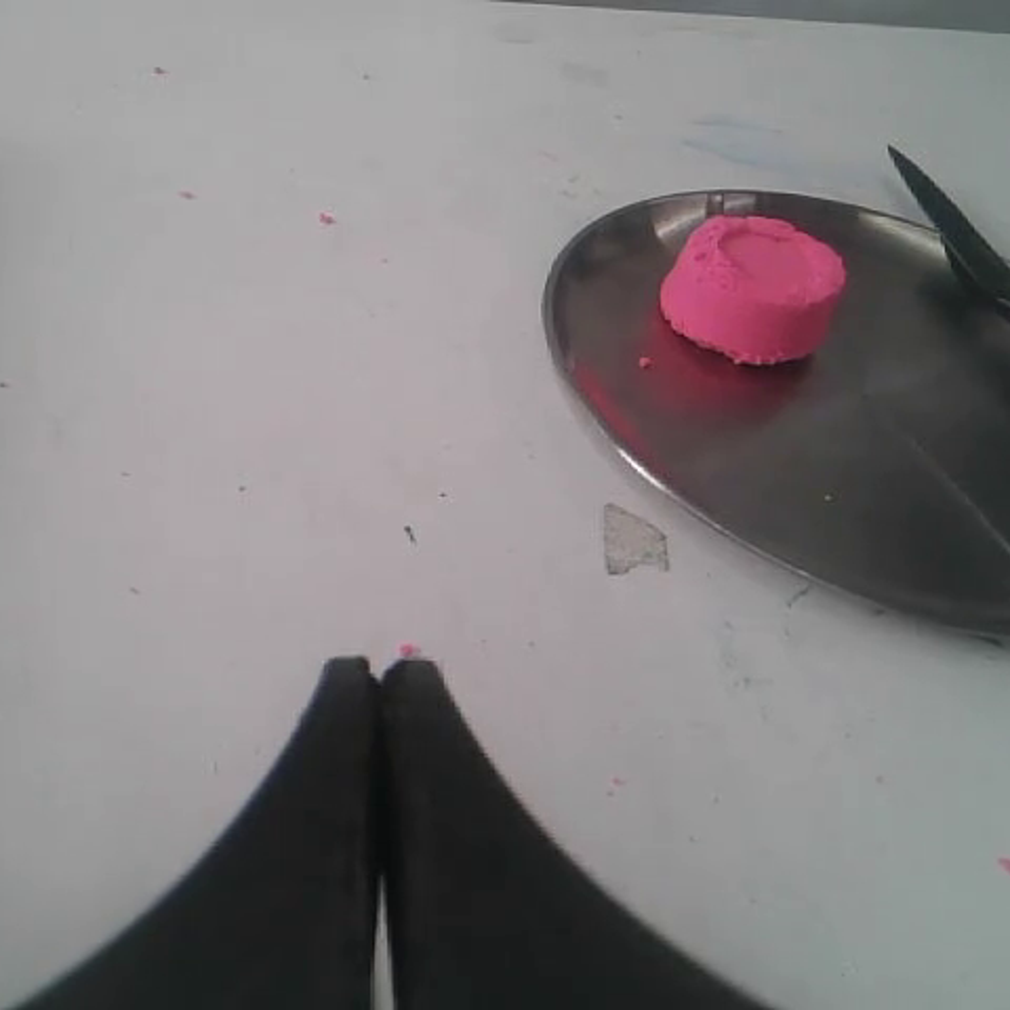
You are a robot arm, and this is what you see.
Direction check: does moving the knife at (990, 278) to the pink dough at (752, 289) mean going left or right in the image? Left.
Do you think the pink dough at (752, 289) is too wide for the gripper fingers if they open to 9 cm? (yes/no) No.
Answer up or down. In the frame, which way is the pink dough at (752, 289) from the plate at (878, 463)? Up.
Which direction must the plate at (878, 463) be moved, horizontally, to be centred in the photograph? Left.
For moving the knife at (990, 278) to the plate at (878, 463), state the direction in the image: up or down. Down.
